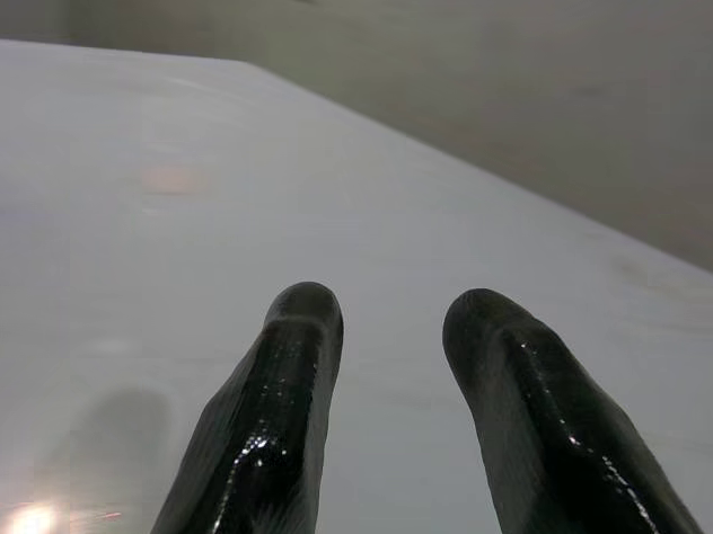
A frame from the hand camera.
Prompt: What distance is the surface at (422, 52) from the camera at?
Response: From the look of it, the surface at (422, 52) is 850 mm from the camera.

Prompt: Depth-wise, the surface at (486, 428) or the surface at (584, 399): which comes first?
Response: Comparing how far the surface at (486, 428) and the surface at (584, 399) are from the camera, the nearer is the surface at (584, 399).

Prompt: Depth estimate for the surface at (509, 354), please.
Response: Seen from the camera, the surface at (509, 354) lies at a depth of 73 mm.

